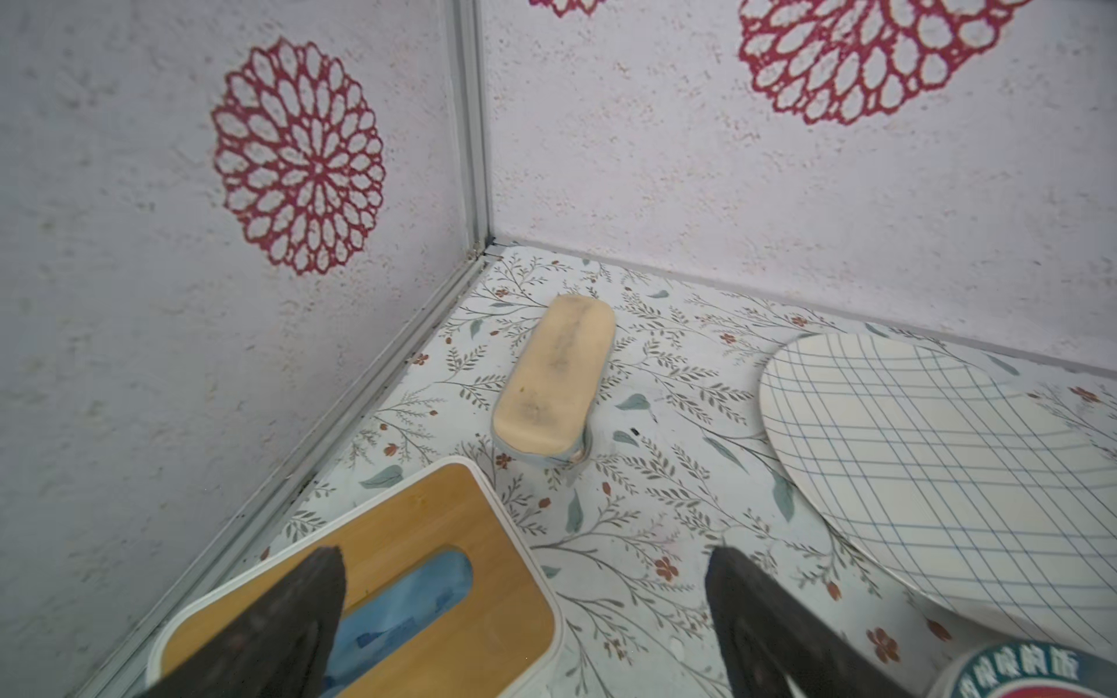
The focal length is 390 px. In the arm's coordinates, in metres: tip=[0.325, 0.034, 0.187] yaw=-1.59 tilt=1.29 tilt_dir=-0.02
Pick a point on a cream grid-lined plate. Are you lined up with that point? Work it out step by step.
Cream grid-lined plate: at (956, 481)
Going straight down, the gripper lands at: (534, 668)
Error right in the picture ≈ 0.320 m
Error up in the picture ≈ 0.114 m
Picture right, in the arm's axes = (cos(yaw), sin(yaw)) = (cos(-1.59), sin(-1.59)) = (-0.019, -1.000)
Picture up, in the arm's axes = (-sin(yaw), cos(yaw)) = (1.000, -0.019)
Move = error right × picture right + error up × picture up = 0.320 × (-0.019, -1.000) + 0.114 × (1.000, -0.019) = (0.108, -0.322) m
Goal = tip + move = (0.325, 0.034) + (0.108, -0.322) = (0.433, -0.288) m
Distance to move = √(0.108² + (-0.322)²) = 0.340 m
Lined up (within 0.02 m)? 0.340 ≥ 0.02, so no
